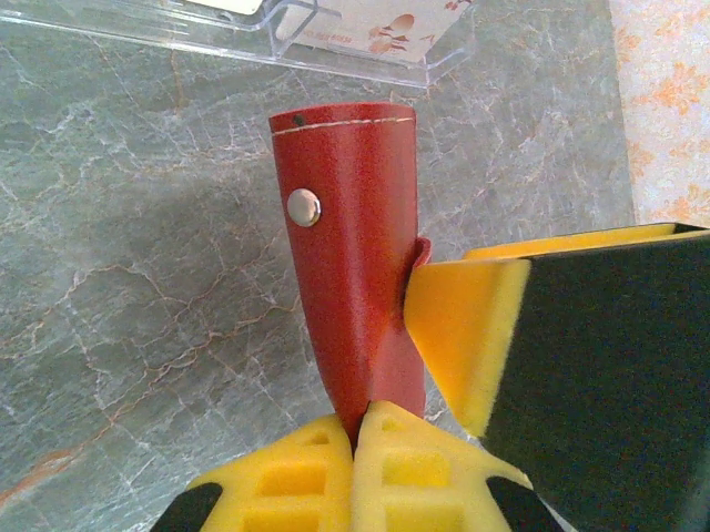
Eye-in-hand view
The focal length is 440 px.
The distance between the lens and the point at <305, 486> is 2.8 inches.
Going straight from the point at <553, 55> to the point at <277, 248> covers 12.2 inches.
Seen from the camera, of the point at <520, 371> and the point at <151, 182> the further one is the point at <151, 182>.
